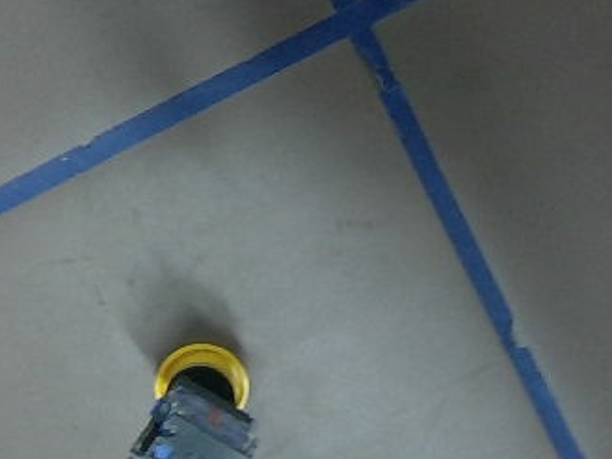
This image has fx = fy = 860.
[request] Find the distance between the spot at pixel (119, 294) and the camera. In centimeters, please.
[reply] 34.8
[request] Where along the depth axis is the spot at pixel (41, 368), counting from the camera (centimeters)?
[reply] 35.3
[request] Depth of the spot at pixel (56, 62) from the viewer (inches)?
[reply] 12.9
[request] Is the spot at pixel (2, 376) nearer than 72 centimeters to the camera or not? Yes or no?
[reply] yes
